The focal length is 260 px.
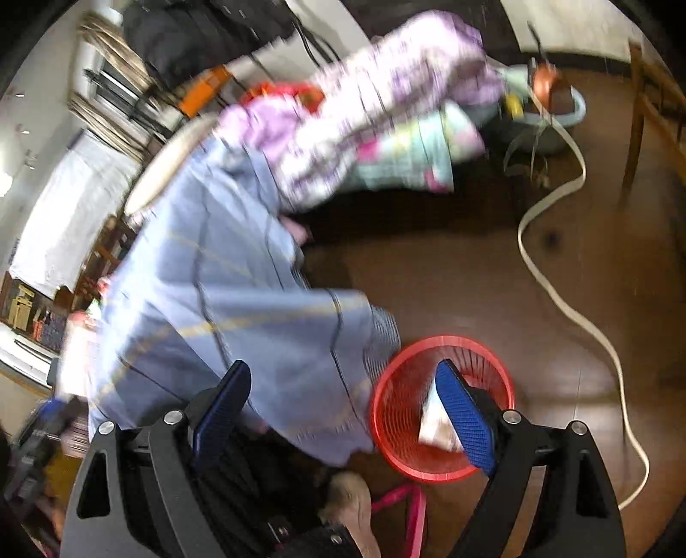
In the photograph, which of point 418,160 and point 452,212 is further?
point 452,212

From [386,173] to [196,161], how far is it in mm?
454

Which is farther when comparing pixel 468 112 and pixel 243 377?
pixel 468 112

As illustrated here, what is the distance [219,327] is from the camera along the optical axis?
23.3 cm

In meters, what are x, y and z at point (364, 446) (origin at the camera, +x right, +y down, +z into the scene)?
(0.029, 0.231, 0.350)

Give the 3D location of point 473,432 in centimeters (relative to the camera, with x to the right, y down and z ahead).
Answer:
(4.4, 4.8, 7.4)

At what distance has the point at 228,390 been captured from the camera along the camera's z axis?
0.09 metres

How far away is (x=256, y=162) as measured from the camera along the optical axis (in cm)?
53.0

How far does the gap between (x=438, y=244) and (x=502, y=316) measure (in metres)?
0.25

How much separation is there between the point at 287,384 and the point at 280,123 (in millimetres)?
597

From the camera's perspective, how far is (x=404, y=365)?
15.29 inches

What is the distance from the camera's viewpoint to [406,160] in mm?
429

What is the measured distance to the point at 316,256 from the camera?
0.86 m

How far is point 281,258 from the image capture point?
53.9 centimetres

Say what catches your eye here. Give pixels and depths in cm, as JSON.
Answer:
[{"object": "red basket", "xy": [399, 412], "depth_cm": 40.4}]

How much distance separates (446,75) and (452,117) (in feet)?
0.25

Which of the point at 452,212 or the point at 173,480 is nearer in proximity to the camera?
the point at 173,480

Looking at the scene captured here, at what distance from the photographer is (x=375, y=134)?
0.42 metres
